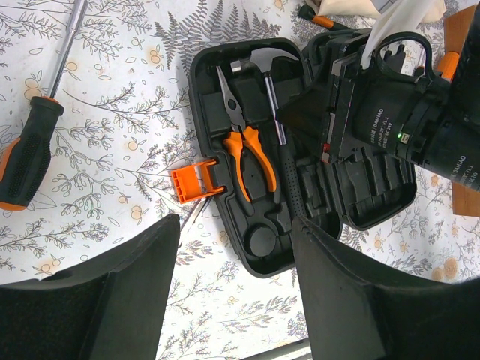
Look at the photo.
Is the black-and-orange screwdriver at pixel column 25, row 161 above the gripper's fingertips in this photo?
Yes.
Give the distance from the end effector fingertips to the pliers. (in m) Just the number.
0.180
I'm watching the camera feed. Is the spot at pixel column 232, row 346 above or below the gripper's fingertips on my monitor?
Below.
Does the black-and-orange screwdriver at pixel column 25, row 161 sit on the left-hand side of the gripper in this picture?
Yes.
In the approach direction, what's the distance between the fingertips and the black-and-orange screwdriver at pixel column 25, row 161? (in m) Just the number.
0.079
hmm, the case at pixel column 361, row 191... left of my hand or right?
right
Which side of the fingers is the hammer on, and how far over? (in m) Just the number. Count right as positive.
0.027
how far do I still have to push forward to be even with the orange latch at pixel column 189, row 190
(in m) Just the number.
0.109
